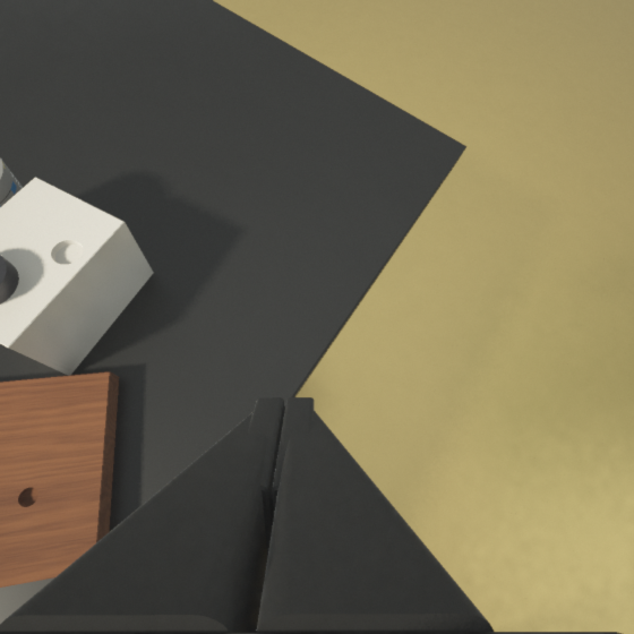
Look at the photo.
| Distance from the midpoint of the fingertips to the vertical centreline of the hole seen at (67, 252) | 0.17 metres |
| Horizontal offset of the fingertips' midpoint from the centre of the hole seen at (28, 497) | 0.15 metres |
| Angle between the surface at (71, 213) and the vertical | 90 deg |
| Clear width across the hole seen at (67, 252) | 0.02 metres |
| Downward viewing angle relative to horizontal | 66 deg |
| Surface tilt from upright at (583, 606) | 90 deg |
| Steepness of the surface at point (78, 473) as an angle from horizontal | 0 deg |
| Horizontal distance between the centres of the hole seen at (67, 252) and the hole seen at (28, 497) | 0.14 metres |
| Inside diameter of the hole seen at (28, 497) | 0.01 metres |
